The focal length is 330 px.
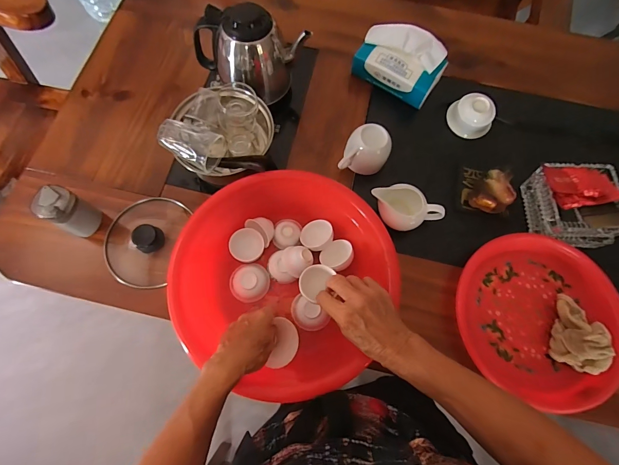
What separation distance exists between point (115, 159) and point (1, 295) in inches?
43.95

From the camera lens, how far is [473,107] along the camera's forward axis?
61.2 cm

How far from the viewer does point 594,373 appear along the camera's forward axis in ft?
1.506

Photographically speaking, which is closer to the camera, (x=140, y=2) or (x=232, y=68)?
(x=232, y=68)

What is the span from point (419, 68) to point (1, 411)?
1.666 metres

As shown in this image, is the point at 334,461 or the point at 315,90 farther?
the point at 315,90

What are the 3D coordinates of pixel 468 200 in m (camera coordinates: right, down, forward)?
(0.280, -0.056, 0.581)

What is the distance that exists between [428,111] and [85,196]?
64.4cm

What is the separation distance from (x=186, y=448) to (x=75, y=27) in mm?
2573

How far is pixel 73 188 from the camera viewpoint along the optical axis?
0.559m

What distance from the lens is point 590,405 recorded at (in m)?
0.466

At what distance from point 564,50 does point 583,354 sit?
0.649 metres

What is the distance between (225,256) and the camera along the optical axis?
0.516 m

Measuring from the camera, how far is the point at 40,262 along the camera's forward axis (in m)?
0.568

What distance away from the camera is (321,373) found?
48.8 cm

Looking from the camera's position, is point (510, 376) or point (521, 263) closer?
point (510, 376)

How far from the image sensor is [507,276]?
1.763 ft

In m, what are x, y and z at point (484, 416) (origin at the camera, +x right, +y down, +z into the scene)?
(0.166, 0.175, 0.313)

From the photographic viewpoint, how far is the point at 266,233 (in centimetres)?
51.4

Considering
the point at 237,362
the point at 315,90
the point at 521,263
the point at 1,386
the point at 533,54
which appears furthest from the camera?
the point at 1,386

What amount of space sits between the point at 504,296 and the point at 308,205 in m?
0.345

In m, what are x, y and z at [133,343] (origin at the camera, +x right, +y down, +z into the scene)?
(-0.686, 0.431, 1.261)

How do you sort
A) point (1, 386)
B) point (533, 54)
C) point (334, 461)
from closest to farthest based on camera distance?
point (334, 461) → point (533, 54) → point (1, 386)
